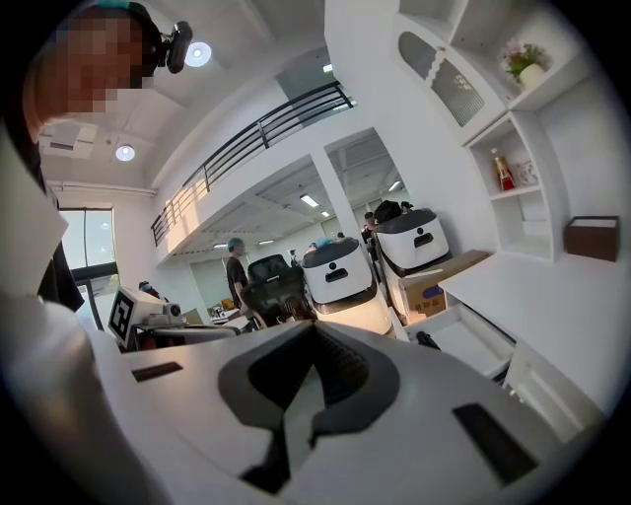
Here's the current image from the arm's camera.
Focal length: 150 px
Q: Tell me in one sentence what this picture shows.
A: It is a wide, tilted fisheye view of a bright white room with robot-like machines, a white desk with shelves, and a few people.
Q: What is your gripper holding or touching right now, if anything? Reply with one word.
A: Nothing
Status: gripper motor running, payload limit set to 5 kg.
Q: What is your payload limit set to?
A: My payload limit is set to 5 kg.
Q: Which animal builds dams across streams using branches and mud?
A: The beaver
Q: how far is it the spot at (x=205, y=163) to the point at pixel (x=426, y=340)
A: 4.27 m.
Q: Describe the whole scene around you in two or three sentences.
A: I see a large white indoor space with ceiling lights and an upper level behind a black railing. To the right is a white desk with an open drawer and shelves holding a potted plant, a red bottle and a brown box. Further back are white and black machines, a black mesh chair and people, and someone is close to the camera at the upper left.
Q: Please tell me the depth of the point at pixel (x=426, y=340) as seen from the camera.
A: 0.43 m.
